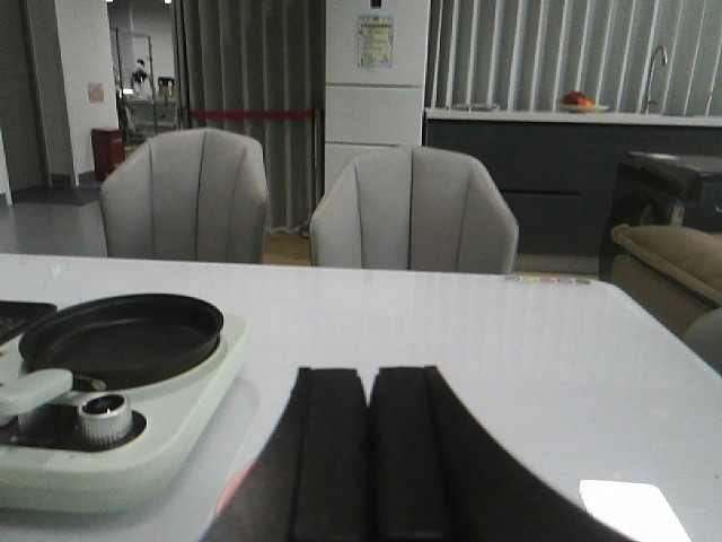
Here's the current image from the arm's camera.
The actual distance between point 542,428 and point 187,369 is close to 12.5 inches.
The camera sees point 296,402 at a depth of 4.0 inches.
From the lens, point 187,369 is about 18.2 inches away.
